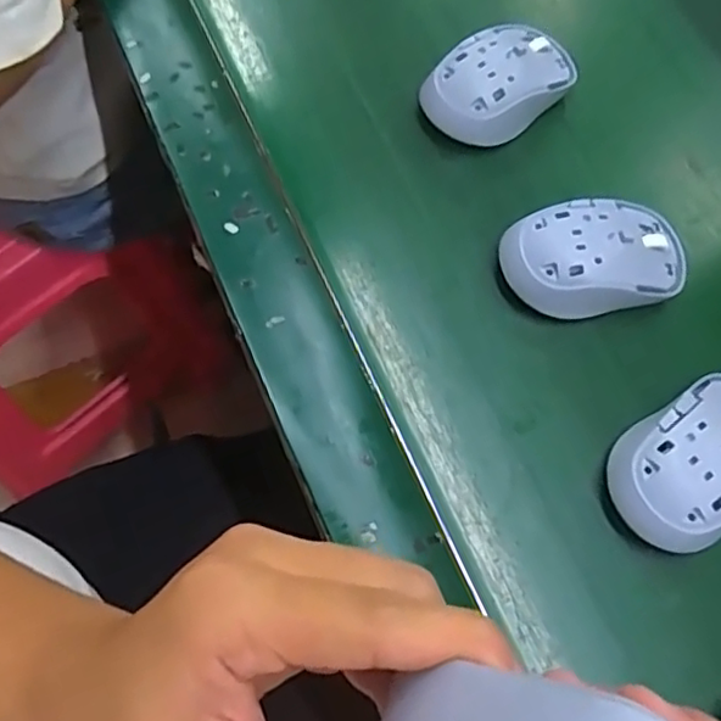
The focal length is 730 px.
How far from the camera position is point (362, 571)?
0.194 metres

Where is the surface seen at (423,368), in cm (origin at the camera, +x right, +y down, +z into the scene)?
(3.3, 0.4, 38.9)

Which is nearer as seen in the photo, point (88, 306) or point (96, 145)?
point (96, 145)

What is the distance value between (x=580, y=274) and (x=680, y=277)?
62mm

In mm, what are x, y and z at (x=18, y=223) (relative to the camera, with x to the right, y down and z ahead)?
(-300, -120, 642)

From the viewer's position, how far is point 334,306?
1.293 ft

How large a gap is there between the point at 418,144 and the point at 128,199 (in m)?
0.319

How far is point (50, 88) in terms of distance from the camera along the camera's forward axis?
0.550m

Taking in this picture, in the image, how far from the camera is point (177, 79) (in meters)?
0.443

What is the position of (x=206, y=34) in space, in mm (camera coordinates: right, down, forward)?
(-98, -206, 463)

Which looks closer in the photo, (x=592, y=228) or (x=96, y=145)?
(x=592, y=228)

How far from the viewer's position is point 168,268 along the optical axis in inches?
41.64

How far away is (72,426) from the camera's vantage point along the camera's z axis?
0.938 meters

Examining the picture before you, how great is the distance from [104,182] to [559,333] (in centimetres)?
42.5

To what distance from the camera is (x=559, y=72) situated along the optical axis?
438 millimetres

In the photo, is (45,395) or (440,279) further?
(45,395)

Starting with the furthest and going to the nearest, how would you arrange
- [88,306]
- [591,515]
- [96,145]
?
[88,306]
[96,145]
[591,515]

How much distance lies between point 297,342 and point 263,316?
0.078 feet

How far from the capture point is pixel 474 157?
0.440 meters

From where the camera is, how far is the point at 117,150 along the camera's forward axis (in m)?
0.607

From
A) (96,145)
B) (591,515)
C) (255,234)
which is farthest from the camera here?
(96,145)

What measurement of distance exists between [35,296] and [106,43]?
0.279 m

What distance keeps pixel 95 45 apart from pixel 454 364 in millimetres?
397
